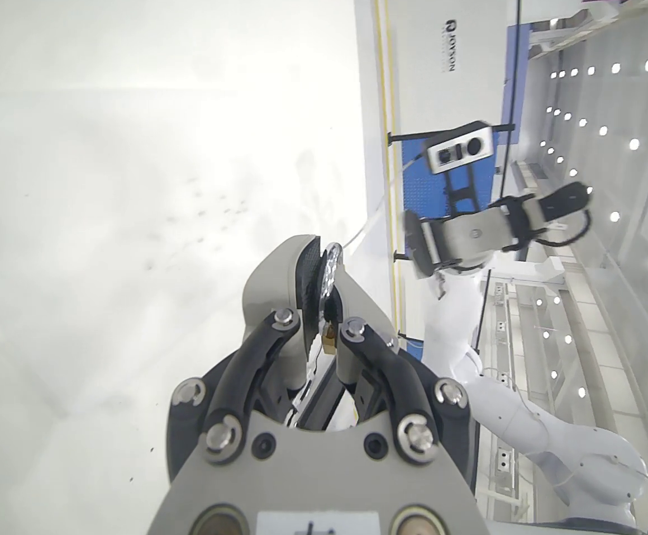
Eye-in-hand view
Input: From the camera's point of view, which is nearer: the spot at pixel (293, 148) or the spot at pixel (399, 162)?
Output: The spot at pixel (293, 148).
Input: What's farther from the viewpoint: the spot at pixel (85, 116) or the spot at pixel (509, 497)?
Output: The spot at pixel (509, 497).
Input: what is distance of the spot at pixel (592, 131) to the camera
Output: 15.4 ft.
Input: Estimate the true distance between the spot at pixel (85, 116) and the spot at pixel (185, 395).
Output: 0.6 ft.
